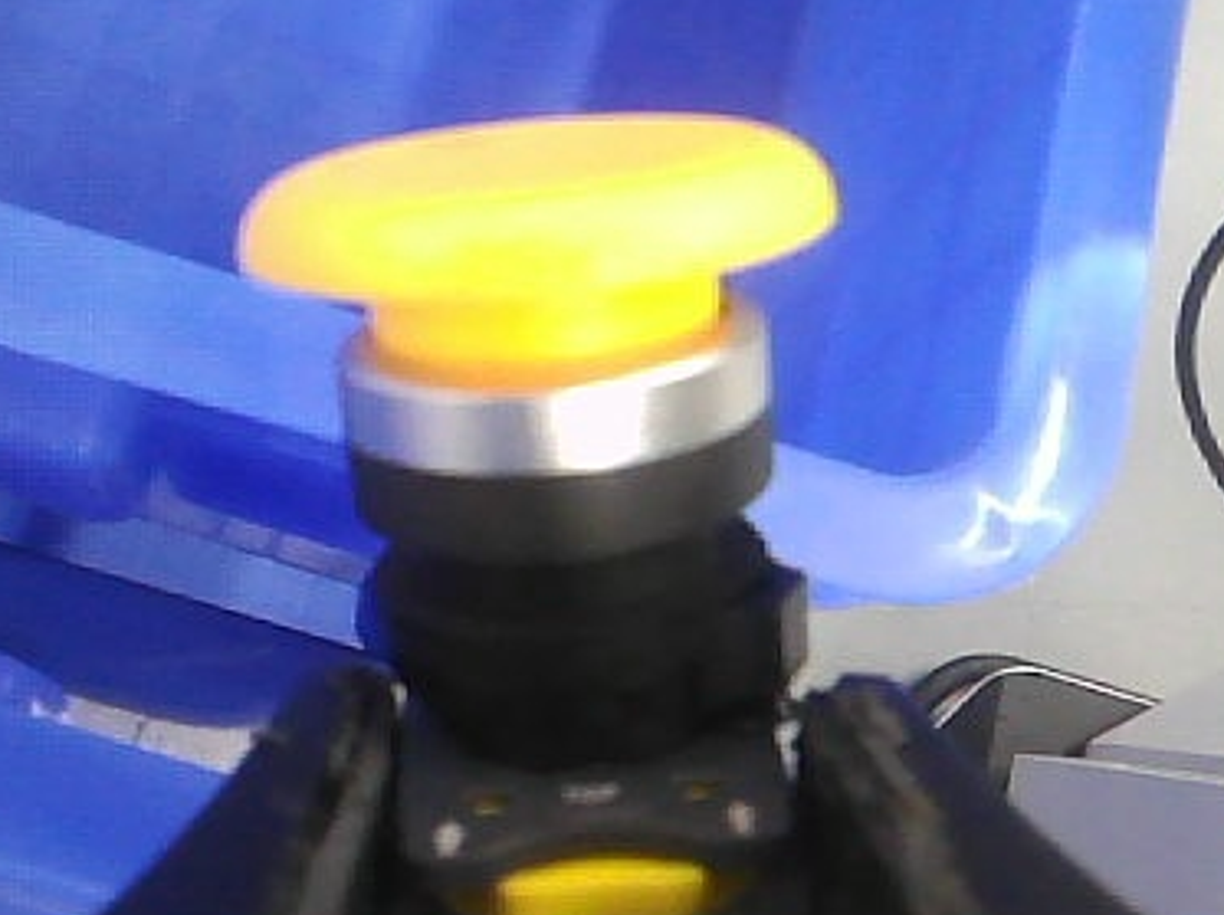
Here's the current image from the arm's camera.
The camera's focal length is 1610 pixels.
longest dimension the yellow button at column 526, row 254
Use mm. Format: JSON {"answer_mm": 37}
